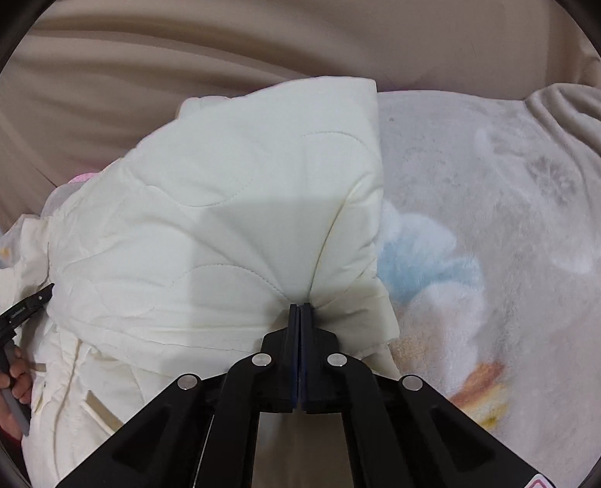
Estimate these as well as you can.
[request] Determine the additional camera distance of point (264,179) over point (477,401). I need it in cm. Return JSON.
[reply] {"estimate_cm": 6.8}
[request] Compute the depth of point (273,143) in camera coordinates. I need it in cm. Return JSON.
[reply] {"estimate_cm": 14.8}
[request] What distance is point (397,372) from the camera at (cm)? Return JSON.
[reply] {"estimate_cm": 9.5}
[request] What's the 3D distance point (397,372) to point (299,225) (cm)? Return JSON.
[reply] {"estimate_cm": 9.5}
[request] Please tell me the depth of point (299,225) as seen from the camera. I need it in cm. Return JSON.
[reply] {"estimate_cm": 13.7}
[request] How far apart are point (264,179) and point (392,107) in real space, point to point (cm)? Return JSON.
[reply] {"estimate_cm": 16.8}
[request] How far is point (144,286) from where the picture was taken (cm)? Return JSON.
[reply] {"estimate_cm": 13.8}
